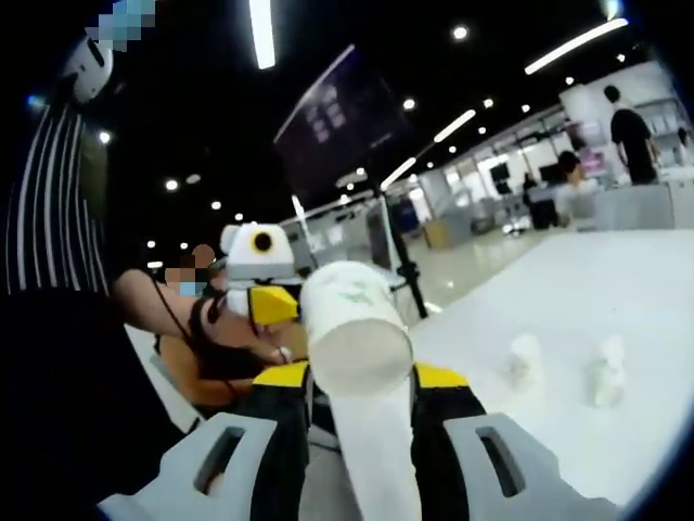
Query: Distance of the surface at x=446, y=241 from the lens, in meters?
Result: 4.800m
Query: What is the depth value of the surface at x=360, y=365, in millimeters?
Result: 93mm
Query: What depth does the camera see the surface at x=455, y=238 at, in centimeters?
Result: 470.0cm
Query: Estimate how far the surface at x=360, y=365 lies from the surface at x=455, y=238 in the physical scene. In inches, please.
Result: 201.2in
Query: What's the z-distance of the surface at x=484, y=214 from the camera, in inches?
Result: 170.2in
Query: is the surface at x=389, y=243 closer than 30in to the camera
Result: Yes
